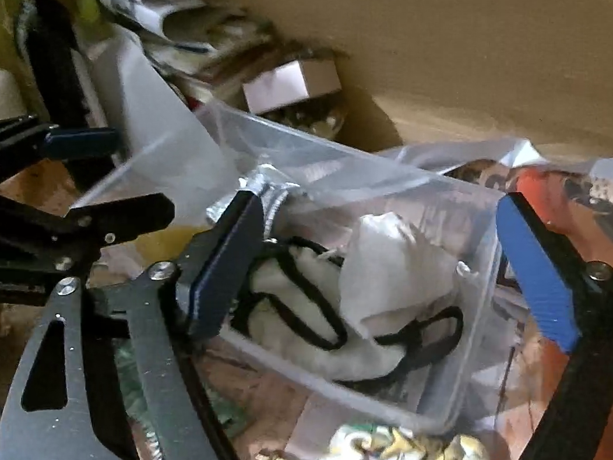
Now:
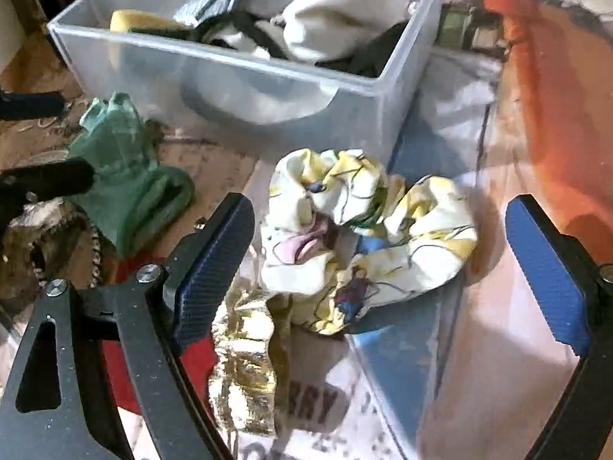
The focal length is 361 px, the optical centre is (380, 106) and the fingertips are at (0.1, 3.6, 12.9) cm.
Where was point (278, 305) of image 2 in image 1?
out of view
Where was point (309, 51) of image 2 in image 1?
[365, 329]
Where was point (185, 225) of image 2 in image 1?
[243, 442]
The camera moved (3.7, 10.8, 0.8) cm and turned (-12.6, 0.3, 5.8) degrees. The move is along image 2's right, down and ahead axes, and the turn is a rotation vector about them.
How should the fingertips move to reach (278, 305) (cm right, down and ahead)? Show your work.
In image 1: out of view, so can't triangulate
Depth ≈ 11.8 cm
Right of the camera ≈ -3.9 cm
Down from the camera ≈ 7.6 cm
From the fingertips = (right, down, depth) - fingertips = (-3.9, 7.6, 11.8) - (0.1, 3.6, 12.9) = (-4.0, 4.0, -1.1) cm
Would closing now pinch that exact spot? no
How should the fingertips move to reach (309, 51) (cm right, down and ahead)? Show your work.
In image 1: (365, 329)
Lens distortion: too large to triangulate
Depth ≈ 16.1 cm
Right of the camera = (x - centre x) × depth / focal length = (309 - 380) × 16.1 / 361 = -3.2 cm
Down from the camera = (y - centre y) × depth / focal length = (51 - 106) × 16.1 / 361 = -2.5 cm
From the fingertips = (right, down, depth) - fingertips = (-3.2, -2.5, 16.1) - (0.1, 3.6, 12.9) = (-3.3, -6.1, 3.2) cm
Would closing now pinch that exact spot? no
